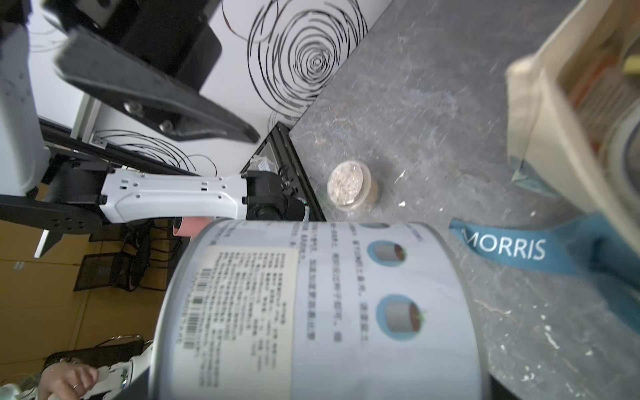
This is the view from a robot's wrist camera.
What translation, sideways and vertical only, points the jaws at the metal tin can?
Left: 0.0in, then up: 1.4in
